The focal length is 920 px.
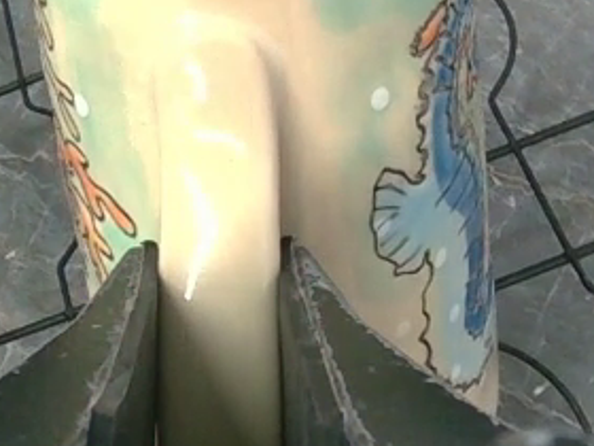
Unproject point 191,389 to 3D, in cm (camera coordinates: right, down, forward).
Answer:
(-1.4, 2.2, 12.2)

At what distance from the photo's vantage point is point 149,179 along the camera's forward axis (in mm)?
145

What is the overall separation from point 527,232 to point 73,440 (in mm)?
229

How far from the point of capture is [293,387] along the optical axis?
0.104 meters

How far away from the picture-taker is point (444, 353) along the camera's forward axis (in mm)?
179

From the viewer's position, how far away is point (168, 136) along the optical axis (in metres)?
0.132

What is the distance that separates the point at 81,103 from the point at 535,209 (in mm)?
177

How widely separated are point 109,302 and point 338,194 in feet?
0.164

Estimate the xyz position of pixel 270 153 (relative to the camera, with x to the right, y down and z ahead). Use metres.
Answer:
(-0.004, -0.010, 0.131)

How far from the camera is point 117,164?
0.148m

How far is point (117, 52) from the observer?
0.135m

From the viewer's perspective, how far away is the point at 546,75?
12.07 inches

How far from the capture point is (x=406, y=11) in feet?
0.465

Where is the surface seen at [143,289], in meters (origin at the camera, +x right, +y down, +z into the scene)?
(-0.020, 0.009, 0.119)

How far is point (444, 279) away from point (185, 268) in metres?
0.064

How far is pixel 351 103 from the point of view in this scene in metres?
0.143
